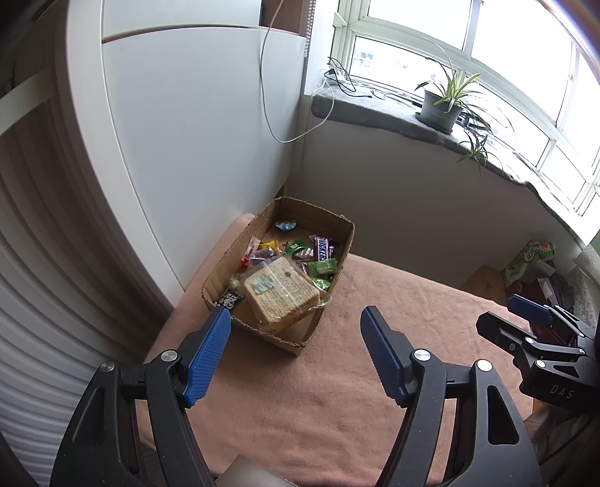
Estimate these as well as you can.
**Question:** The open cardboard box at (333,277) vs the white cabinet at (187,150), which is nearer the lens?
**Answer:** the white cabinet

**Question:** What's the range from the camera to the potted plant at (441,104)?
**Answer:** 52.1 centimetres

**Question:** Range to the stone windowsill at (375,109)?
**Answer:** 58.9 centimetres

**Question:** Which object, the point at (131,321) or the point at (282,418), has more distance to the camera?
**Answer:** the point at (131,321)

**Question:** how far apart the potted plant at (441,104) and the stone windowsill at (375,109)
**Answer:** 23.1 centimetres

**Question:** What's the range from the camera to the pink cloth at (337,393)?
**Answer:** 28.4 centimetres

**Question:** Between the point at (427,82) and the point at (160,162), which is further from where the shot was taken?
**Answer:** the point at (427,82)

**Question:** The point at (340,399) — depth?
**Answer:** 27.9 centimetres

